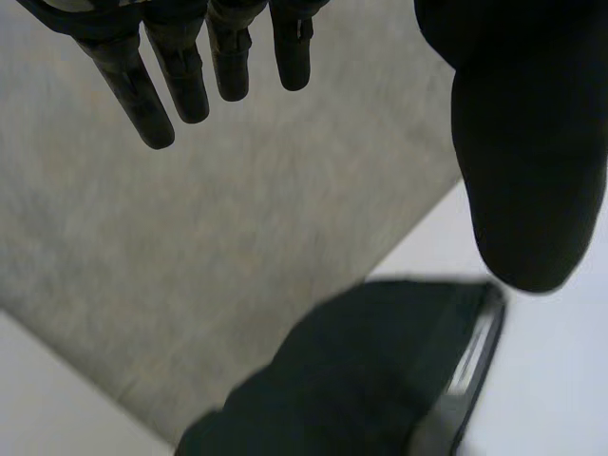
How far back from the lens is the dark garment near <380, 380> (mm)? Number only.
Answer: 338
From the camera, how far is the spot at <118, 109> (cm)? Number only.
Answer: 48.5
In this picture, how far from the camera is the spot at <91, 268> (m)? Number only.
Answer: 0.491
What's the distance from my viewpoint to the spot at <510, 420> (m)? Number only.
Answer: 0.250
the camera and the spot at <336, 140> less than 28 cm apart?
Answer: No
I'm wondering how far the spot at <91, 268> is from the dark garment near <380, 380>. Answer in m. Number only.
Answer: 0.392
